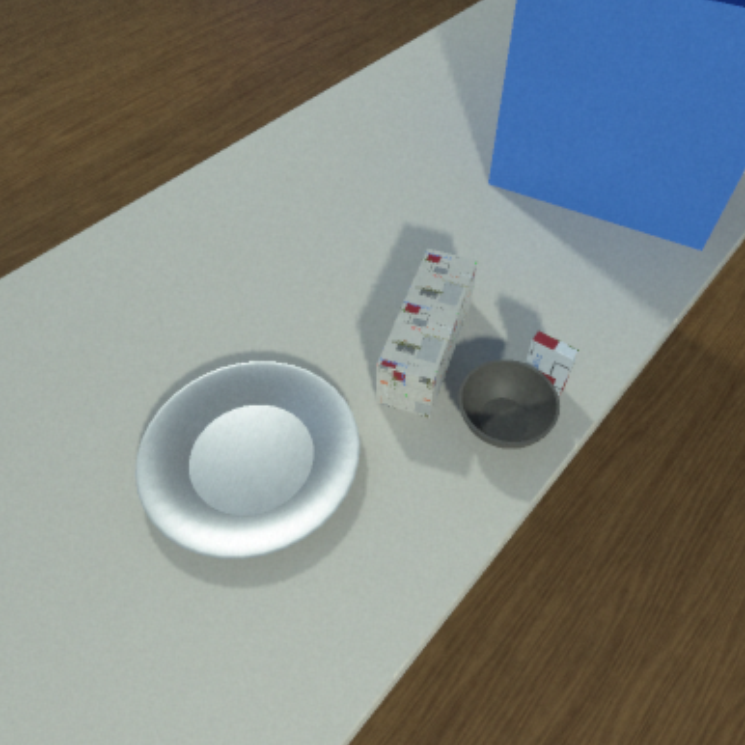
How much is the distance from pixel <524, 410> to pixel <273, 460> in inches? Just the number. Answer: 9.0
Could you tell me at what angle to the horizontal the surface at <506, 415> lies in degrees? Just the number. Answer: 0
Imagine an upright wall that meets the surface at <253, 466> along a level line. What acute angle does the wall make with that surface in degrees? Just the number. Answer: 90
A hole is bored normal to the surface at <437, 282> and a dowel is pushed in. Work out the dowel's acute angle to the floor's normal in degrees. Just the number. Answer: 0
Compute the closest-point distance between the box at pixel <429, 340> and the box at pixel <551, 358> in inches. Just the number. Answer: 2.7
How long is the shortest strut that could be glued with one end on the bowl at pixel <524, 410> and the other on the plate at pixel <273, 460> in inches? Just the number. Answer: 3.5
